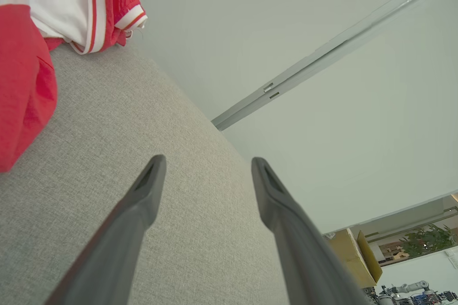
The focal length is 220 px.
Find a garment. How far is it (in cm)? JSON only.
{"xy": [92, 23], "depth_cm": 20.4}
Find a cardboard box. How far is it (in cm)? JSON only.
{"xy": [352, 248], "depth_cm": 106.7}
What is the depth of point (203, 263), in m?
0.23
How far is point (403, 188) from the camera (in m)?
0.89
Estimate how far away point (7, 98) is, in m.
0.11
